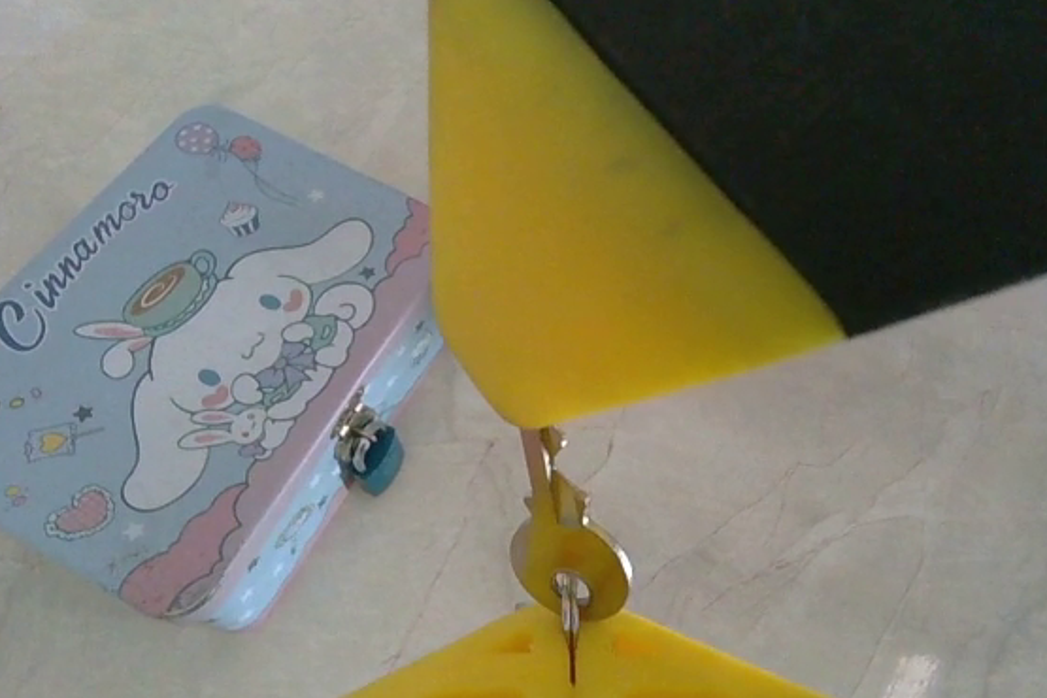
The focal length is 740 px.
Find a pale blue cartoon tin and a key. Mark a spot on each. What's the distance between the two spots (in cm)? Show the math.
Pale blue cartoon tin: at (183, 348), depth ≈ 26.0 cm
Key: at (570, 565), depth ≈ 8.4 cm
Gap across the image ≈ 13.9 cm
Depth gap = 26.0 - 8.4 = 17.6 cm
Straight-line distance = sqrt(gap across the image^2 + depth gap^2) = sqrt(13.9^2 + 17.6^2) = 22.4 cm
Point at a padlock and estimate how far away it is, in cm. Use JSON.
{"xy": [370, 451], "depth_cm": 29.9}
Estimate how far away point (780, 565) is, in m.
0.326
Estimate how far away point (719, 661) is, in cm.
7.5
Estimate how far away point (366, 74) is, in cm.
42.1
